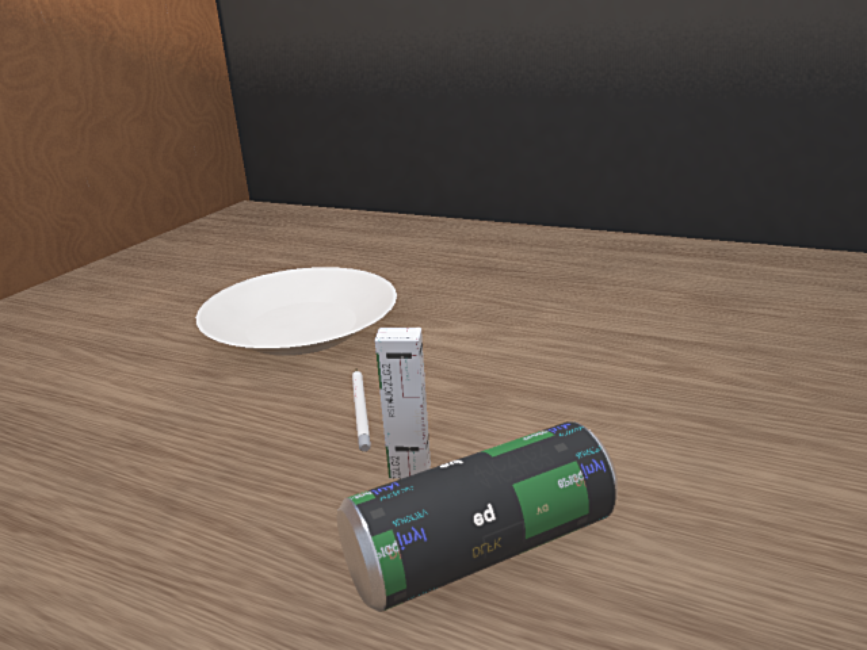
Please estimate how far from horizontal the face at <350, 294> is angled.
30°
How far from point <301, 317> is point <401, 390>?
10.3 inches
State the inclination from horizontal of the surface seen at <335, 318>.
0°
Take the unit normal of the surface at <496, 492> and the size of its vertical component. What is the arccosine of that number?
36°
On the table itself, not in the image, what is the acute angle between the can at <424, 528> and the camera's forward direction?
66°
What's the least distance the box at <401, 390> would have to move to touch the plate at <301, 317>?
5.4 inches
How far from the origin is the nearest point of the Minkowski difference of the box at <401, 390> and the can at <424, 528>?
1.5 inches
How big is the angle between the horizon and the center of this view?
25°
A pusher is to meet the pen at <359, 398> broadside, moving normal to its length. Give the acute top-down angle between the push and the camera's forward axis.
81°
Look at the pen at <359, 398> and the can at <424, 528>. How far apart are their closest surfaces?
3.3 inches
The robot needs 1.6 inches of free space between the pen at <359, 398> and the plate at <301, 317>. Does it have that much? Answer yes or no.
no
